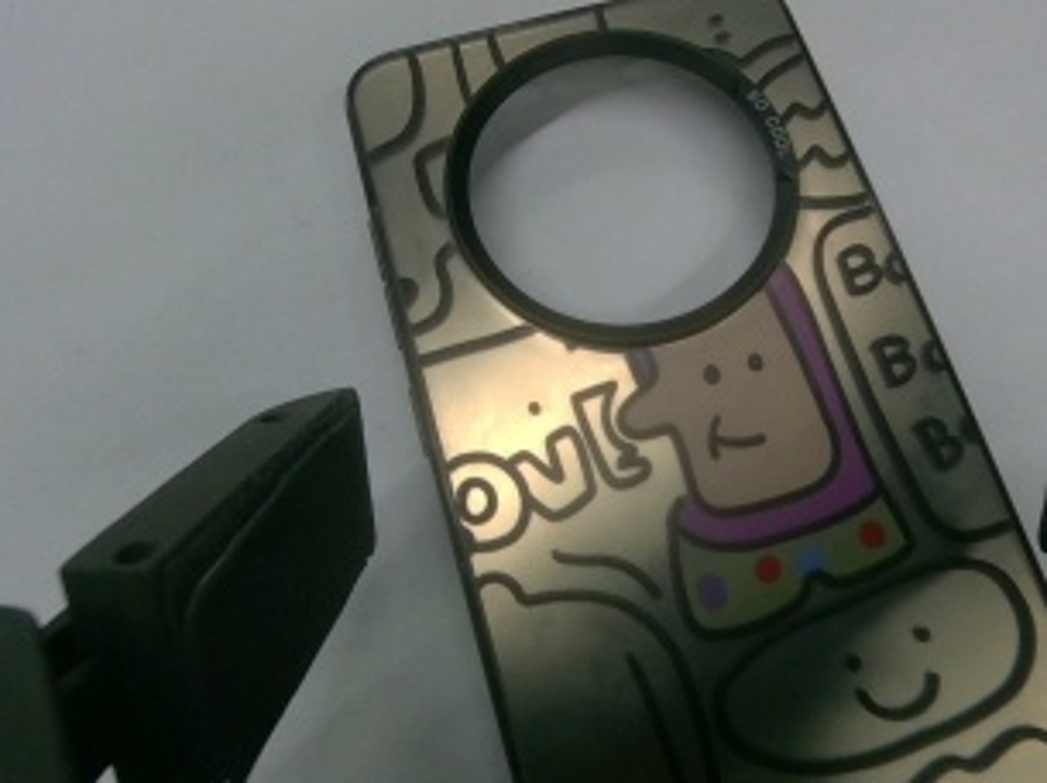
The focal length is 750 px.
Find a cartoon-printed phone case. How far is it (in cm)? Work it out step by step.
Pixel: (760, 602)
Edges: (444, 501), (948, 365)
Apparent size = √((948 − 444)² + (501 − 365)²) = 522 px
Physical size ≈ 7.9 cm
Depth = focal length × physical size ÷ apparent size = 750 × 7.9 ÷ 522 = 11.4 cm
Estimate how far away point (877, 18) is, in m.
0.147
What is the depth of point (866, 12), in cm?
14.7
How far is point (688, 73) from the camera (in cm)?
14.1
